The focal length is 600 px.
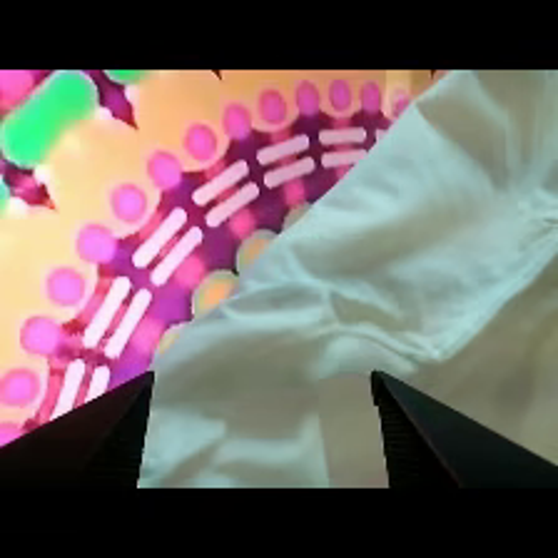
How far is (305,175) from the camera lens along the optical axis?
1.176ft

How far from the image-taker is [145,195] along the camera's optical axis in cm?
31.0

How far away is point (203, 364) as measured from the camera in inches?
13.18

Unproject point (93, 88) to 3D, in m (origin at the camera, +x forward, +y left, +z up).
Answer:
(0.289, 0.081, 0.097)

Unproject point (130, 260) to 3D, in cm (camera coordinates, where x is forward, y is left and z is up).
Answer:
(31.2, 6.8, 1.5)

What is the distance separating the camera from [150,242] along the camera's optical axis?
1.037 feet

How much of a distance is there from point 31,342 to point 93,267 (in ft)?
0.155

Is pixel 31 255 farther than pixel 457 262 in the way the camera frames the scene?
No

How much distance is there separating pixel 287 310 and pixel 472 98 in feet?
0.672

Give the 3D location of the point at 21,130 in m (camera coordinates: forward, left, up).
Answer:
(0.275, 0.110, 0.073)

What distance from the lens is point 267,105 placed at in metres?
0.339

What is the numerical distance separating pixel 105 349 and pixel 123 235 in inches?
2.38

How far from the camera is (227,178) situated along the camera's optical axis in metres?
0.332

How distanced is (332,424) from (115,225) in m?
0.194

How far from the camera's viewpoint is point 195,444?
1.125 feet

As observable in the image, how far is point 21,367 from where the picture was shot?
0.951ft

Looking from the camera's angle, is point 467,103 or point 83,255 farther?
point 467,103

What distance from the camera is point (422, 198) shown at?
40.6 cm

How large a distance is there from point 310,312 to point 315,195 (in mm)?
72

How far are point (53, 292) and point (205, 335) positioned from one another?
0.280ft

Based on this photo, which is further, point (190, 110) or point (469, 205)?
point (469, 205)
